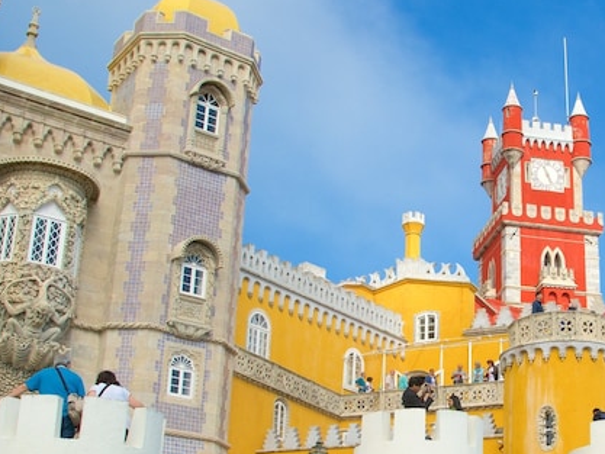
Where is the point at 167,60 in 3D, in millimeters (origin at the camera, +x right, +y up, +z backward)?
(-3651, 4594, -31964)

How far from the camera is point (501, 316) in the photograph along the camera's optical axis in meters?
52.8

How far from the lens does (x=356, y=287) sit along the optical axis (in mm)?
52047

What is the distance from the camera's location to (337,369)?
43.4 metres

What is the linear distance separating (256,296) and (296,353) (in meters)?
2.95

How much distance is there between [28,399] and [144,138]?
877 inches

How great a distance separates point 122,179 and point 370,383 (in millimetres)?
16984

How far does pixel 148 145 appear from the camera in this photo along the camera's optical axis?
31.1 metres

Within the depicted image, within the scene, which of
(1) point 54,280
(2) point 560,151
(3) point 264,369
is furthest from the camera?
(2) point 560,151

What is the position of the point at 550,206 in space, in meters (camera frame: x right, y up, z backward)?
(14.13, 1.20, -62.39)

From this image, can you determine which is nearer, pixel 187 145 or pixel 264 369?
pixel 187 145

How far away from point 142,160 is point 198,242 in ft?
8.69

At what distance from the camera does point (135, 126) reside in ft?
103

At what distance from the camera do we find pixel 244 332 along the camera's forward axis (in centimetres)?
3806

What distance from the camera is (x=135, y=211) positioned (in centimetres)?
3053

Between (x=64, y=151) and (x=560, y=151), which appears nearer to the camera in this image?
(x=64, y=151)

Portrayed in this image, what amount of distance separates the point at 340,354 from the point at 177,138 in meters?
15.4

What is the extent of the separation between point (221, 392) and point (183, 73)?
892cm

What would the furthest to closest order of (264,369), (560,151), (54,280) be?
(560,151) → (264,369) → (54,280)

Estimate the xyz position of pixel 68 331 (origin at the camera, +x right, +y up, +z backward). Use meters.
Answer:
(-5.84, -2.68, -29.24)

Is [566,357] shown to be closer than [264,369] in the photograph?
Yes

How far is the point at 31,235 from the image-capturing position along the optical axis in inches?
1125

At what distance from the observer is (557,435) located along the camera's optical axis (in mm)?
30085
